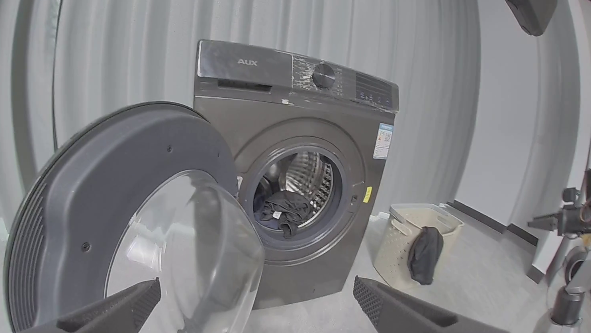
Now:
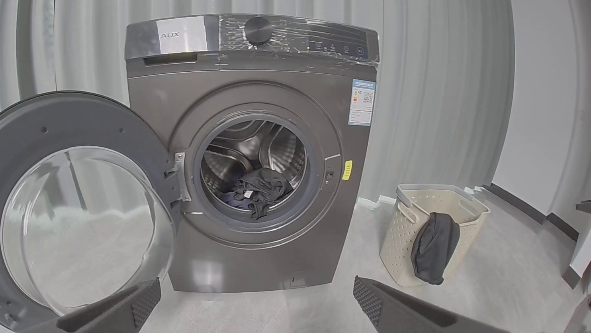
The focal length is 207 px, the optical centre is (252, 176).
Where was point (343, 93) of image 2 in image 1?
[372, 133]
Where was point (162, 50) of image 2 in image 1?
[239, 75]
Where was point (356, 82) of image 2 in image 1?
[381, 125]
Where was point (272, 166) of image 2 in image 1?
[288, 188]
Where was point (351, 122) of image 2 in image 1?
[374, 156]
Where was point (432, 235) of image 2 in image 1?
[425, 244]
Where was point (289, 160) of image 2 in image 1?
[307, 183]
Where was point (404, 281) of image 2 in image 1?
[399, 285]
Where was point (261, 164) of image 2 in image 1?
[280, 187]
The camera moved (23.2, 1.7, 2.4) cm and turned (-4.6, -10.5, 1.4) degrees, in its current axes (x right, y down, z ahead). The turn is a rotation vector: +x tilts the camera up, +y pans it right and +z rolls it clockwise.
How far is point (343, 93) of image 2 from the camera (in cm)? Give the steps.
Match in image 1: (372, 133)
Lens distortion: too large to triangulate
Estimated depth ≈ 44.5 cm
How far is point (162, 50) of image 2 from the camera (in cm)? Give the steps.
Match in image 1: (239, 75)
Lens distortion: too large to triangulate
Estimated depth ≈ 37.3 cm
